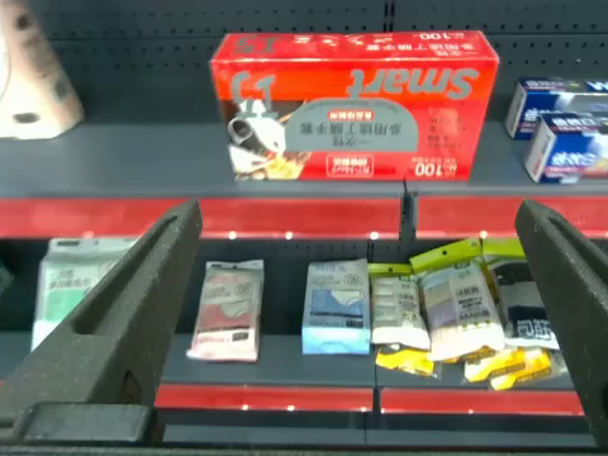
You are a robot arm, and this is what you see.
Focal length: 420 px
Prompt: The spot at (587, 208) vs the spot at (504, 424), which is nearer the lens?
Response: spot at (587, 208)

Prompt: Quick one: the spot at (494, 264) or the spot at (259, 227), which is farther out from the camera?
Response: spot at (494, 264)

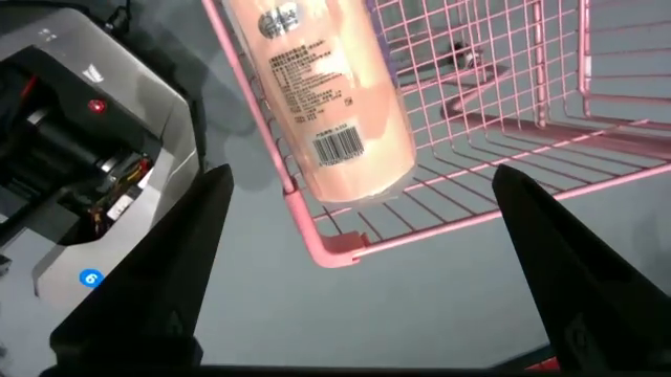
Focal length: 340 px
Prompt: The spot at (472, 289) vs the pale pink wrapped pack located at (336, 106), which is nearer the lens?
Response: pale pink wrapped pack located at (336, 106)

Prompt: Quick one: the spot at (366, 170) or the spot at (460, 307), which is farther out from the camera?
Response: spot at (460, 307)

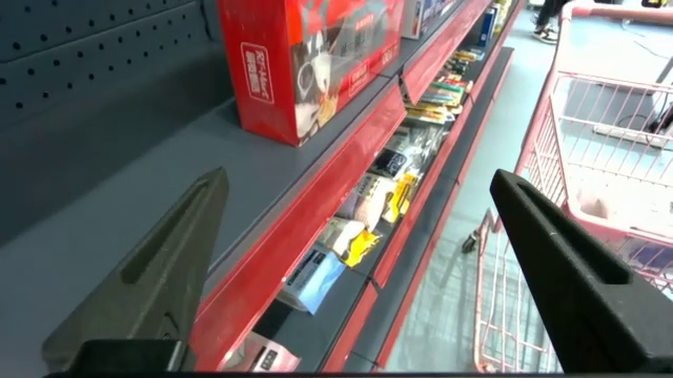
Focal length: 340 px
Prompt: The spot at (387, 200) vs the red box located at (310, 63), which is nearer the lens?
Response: red box located at (310, 63)

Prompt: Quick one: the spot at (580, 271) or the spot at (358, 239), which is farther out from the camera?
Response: spot at (358, 239)

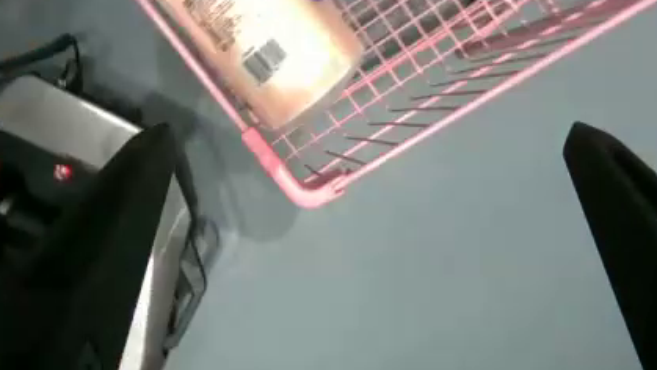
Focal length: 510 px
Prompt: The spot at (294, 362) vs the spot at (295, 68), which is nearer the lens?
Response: spot at (295, 68)

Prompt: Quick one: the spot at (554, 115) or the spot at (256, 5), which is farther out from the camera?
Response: spot at (554, 115)

